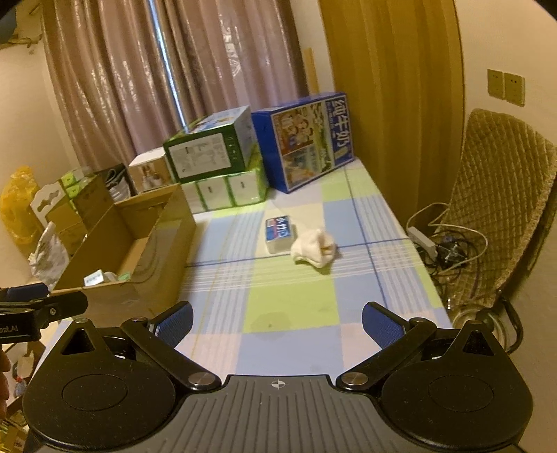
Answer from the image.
Operator: So if the crumpled white cloth @ (313, 249) were to go to where the small blue-labelled pack @ (279, 232) is, what's that move in the camera's left/right, up/down and forward/back? In inches, please. Round it.
Robot: left: 2 in, up: 1 in, forward: 3 in
Operator: Please say whether the crumpled white cloth @ (313, 249) is narrow enough for gripper fingers that open to 1.7 in. Answer yes or no.
Robot: no
